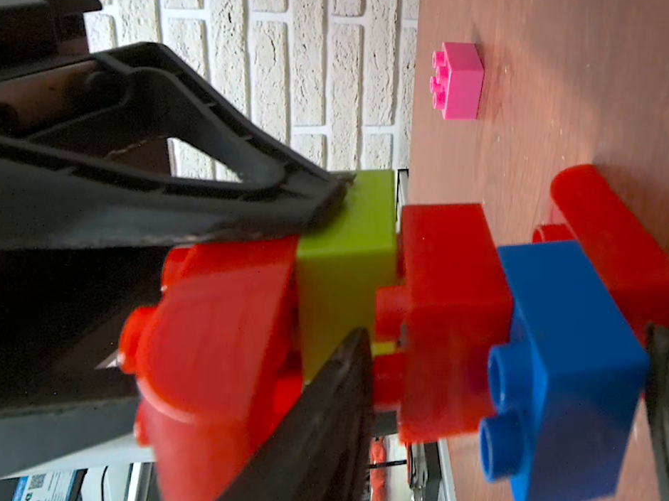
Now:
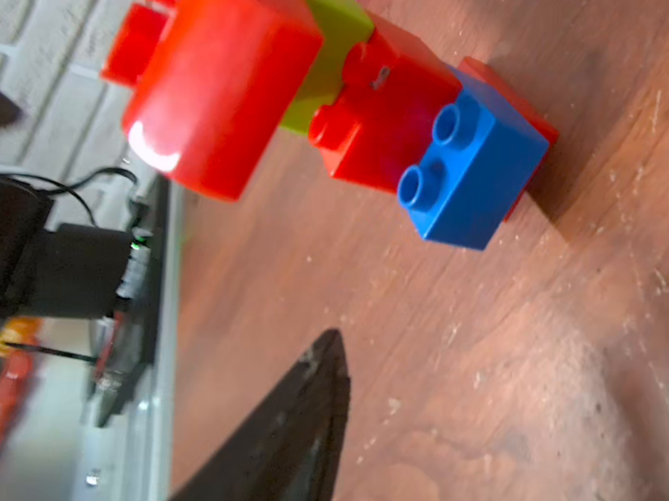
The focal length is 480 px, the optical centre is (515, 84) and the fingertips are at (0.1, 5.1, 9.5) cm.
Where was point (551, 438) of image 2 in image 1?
out of view
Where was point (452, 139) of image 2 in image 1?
[506, 402]
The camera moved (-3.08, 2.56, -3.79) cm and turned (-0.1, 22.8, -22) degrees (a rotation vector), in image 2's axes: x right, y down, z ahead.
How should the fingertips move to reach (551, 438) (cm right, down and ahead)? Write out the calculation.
In image 1: out of view, so can't triangulate
Estimated depth ≈ 10.9 cm
Right of the camera ≈ 0.8 cm
Down from the camera ≈ 7.5 cm
From the fingertips = (right, down, depth) - fingertips = (0.8, 7.5, 10.9) - (0.1, 5.1, 9.5) = (0.7, 2.4, 1.4) cm
Between the fingers? no
